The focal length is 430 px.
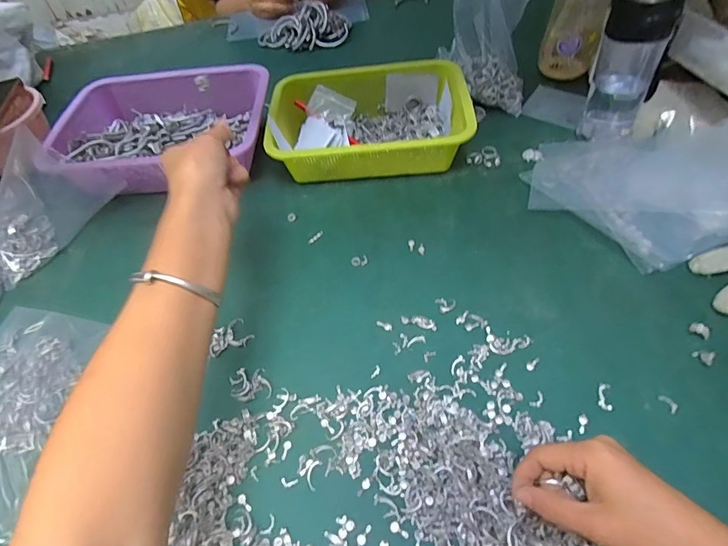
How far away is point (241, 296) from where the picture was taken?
0.494 metres

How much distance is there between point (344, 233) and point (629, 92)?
408 mm

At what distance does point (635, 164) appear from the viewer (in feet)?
1.831

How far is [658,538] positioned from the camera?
0.261 metres

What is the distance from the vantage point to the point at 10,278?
1.732ft

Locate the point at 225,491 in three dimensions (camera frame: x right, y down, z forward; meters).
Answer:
(-0.119, 0.187, 0.366)

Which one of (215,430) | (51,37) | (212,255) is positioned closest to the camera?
(212,255)

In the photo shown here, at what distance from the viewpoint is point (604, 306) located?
18.02 inches

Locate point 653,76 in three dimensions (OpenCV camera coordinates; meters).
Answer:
(0.350, -0.240, 0.548)

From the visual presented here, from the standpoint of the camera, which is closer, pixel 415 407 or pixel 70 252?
pixel 415 407

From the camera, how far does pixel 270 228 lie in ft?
1.821

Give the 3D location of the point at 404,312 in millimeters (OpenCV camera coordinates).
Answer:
(42, 43, 466)

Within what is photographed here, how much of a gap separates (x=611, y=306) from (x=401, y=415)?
9.66 inches

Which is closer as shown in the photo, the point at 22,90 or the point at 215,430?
the point at 215,430

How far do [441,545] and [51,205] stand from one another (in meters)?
0.609

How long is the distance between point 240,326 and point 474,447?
26.4cm

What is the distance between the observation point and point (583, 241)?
0.508 meters

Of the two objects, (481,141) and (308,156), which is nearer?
(308,156)

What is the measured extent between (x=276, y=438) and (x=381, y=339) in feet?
0.459

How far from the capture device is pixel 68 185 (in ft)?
1.848

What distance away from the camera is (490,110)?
67.3 cm

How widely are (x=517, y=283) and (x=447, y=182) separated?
181mm

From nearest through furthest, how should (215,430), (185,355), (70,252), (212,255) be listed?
(185,355) < (212,255) < (215,430) < (70,252)
